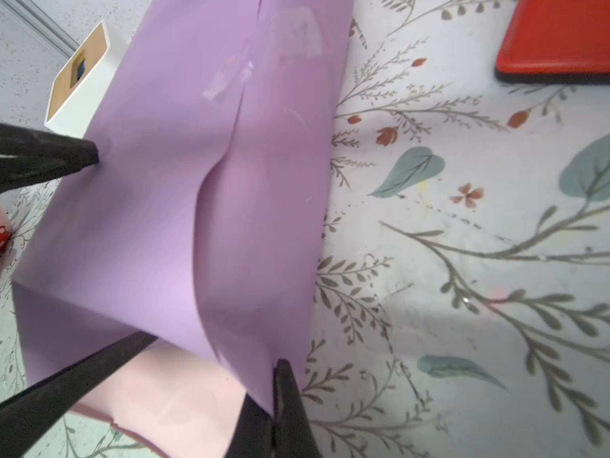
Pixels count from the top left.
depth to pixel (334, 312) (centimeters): 12.5
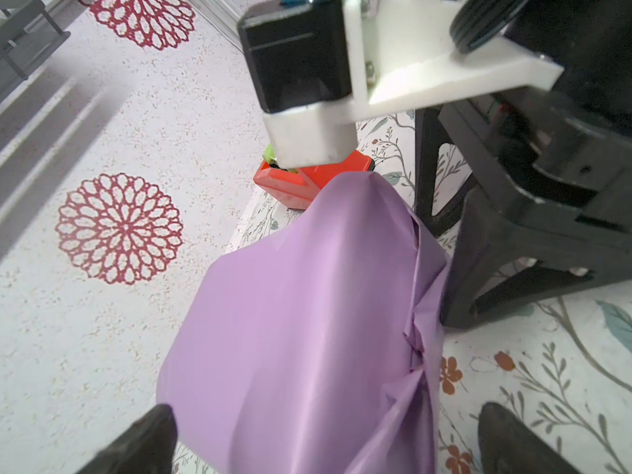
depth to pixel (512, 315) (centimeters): 13.9
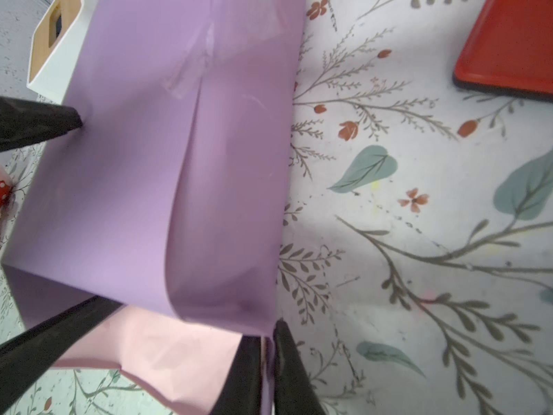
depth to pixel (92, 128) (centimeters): 10.5
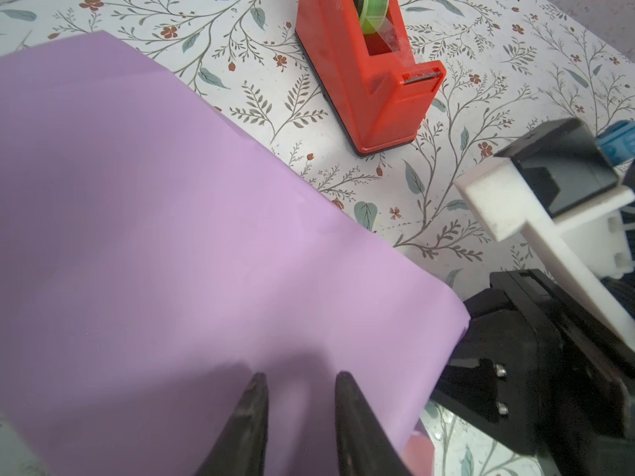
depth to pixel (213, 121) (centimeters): 12.8
